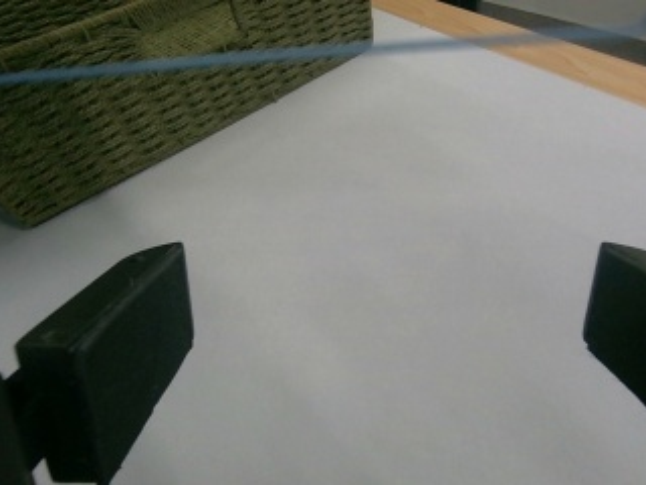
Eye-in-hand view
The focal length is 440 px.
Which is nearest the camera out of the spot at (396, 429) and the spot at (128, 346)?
spot at (128, 346)
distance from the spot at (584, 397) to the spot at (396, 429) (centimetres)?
9.9
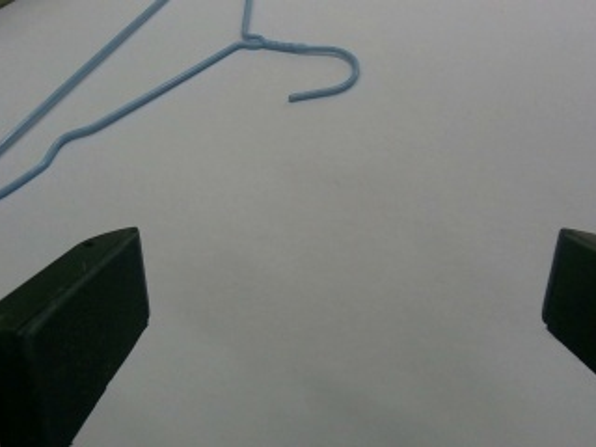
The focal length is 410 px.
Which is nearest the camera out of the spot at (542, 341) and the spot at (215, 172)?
spot at (542, 341)
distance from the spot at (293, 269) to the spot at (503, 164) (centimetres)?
13.2
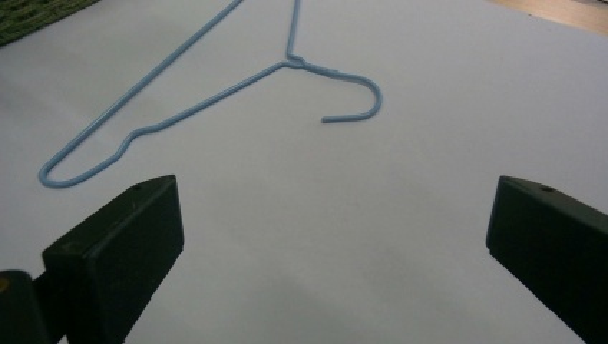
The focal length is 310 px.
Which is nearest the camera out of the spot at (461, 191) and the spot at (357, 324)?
spot at (357, 324)
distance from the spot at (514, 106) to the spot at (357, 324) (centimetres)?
21.7
